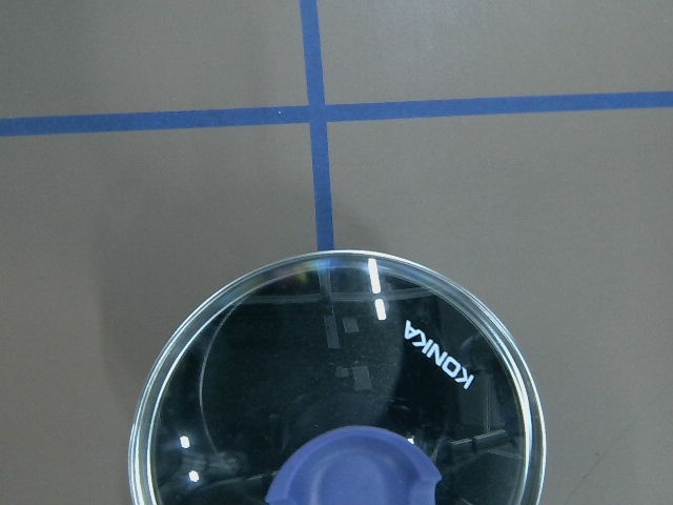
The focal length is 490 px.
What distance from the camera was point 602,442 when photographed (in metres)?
0.309

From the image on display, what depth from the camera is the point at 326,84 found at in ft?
0.937

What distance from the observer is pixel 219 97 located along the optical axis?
281 mm

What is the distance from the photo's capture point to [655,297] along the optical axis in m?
0.308

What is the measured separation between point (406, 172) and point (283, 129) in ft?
0.252

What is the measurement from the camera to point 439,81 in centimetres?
29.1

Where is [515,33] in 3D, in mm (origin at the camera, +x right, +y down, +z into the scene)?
(108, -134, 294)

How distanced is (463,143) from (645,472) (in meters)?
0.242

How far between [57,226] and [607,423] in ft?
1.160

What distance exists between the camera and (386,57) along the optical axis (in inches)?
11.34

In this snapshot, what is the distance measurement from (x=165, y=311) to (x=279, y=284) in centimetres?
9.7

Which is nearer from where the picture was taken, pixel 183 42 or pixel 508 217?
pixel 183 42

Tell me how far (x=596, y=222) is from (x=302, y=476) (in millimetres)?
244

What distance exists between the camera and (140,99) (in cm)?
27.7

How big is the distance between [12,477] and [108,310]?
0.364 feet

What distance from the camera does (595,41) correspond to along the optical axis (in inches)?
11.74

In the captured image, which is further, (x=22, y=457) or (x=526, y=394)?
(x=22, y=457)

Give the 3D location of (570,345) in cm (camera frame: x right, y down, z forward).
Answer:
(14.6, 5.7, 30.5)

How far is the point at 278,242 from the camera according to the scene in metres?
0.287

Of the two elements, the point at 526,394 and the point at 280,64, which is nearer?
the point at 526,394

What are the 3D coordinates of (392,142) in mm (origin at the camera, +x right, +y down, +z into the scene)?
(33, -67, 290)
